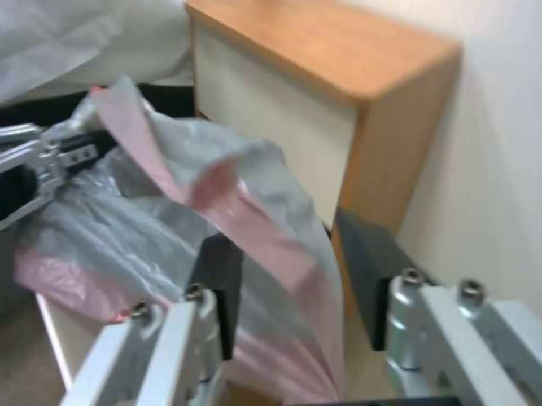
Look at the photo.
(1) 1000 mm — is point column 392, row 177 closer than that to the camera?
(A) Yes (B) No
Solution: (A) Yes
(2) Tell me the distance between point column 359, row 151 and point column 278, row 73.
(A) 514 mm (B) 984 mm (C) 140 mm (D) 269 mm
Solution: (C) 140 mm
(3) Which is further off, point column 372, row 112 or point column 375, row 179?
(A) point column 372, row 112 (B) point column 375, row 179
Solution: (B) point column 375, row 179
